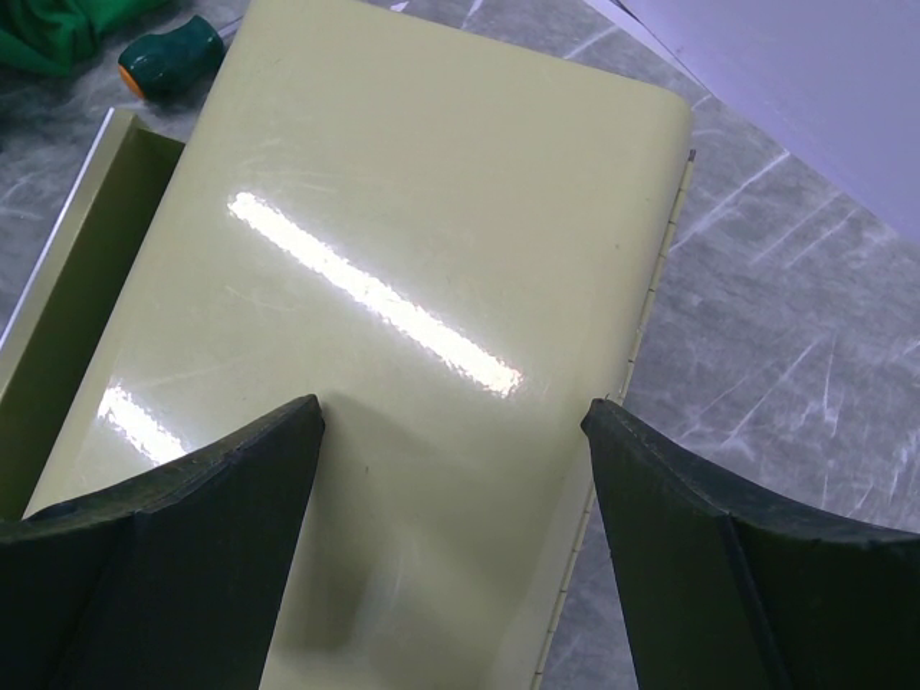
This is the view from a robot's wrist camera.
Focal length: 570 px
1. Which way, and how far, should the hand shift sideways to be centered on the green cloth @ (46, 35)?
24.3 cm left.
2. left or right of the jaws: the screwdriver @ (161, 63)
Left.
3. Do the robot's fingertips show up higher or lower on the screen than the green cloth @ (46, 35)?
Lower.
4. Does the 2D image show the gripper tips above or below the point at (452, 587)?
Above.
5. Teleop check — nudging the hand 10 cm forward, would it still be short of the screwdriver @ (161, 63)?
Yes.
